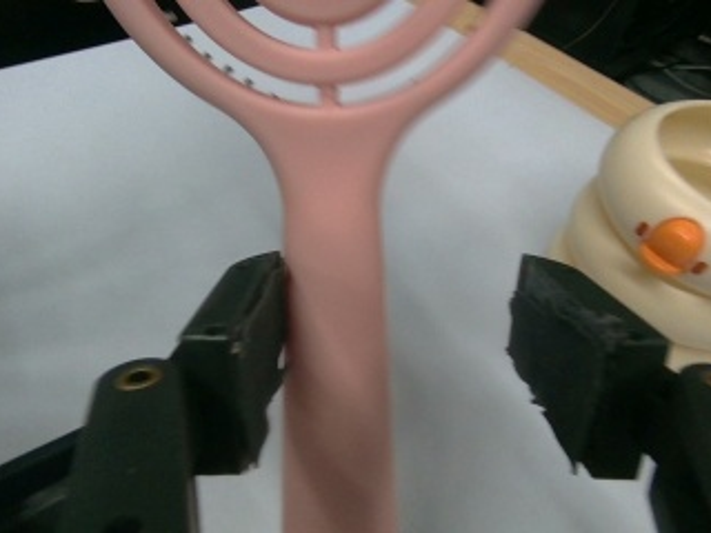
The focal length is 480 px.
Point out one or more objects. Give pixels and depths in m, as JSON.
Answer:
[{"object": "brush handle", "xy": [336, 367], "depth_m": 0.094}]

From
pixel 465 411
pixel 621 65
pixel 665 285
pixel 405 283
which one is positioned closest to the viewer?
pixel 665 285

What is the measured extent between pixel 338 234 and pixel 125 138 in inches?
11.19

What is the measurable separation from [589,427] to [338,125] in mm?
66

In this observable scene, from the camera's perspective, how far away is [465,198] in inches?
12.04

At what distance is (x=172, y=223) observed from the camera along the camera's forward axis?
0.278 metres

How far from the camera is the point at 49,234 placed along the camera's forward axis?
0.267 metres

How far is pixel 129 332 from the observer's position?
0.766 feet

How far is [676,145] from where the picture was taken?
0.219 m

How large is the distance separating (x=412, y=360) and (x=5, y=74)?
366 mm

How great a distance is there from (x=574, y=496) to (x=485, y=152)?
0.222 meters

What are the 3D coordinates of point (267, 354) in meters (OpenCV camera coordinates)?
(-0.015, 0.015, 0.082)

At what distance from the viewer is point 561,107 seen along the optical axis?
0.376m

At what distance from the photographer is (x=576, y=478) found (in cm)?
20.5

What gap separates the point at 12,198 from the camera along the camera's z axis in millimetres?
281

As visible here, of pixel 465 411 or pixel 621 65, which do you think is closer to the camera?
pixel 465 411

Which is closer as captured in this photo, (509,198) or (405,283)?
(405,283)

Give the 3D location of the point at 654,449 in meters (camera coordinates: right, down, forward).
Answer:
(0.043, 0.026, 0.069)
